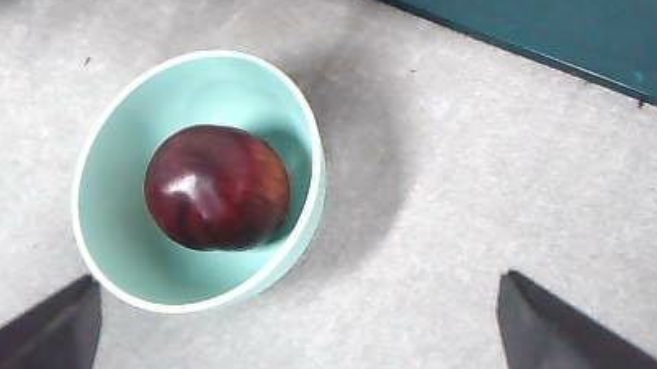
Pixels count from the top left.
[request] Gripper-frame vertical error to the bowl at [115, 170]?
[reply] down: 7.6 cm
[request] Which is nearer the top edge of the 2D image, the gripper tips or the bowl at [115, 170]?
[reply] the bowl at [115, 170]
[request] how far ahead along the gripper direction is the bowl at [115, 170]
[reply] around 21.2 cm
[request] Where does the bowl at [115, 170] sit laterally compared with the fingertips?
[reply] left: 8.7 cm
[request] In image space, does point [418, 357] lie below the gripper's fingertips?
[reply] yes
